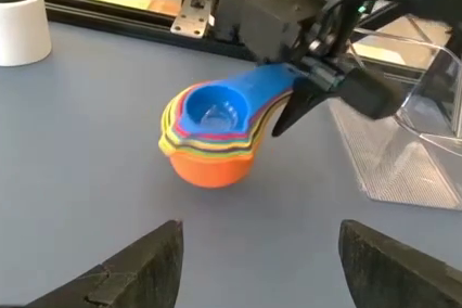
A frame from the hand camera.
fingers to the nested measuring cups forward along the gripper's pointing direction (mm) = 164
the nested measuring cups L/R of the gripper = left
